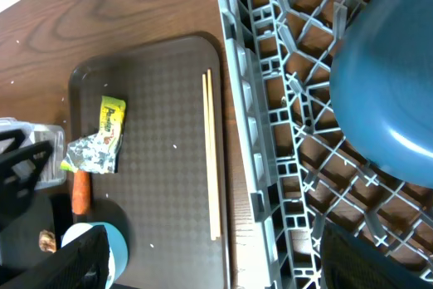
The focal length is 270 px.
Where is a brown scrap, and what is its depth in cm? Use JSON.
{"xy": [46, 241], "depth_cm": 51.3}
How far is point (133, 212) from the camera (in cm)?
45.3
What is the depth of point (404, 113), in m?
0.21
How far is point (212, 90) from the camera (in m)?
0.39
